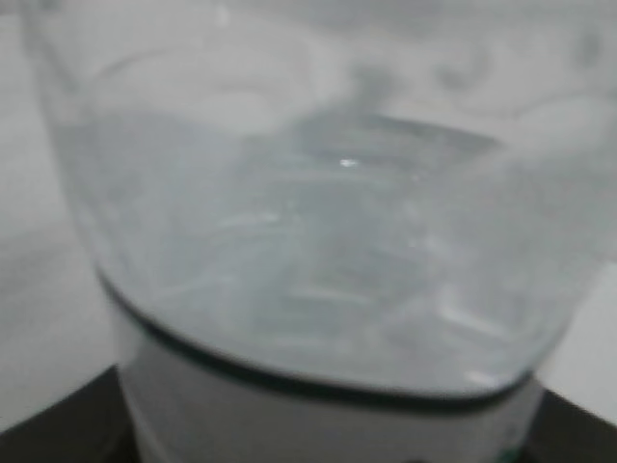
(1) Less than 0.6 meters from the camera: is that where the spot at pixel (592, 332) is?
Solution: Yep
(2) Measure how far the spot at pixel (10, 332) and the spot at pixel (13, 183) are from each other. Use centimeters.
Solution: 16.7
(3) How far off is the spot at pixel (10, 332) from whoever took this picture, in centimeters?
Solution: 27.2
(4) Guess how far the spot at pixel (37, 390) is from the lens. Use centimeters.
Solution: 24.5
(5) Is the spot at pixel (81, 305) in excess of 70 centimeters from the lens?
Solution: Nope
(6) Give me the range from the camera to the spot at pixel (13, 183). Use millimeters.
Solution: 391
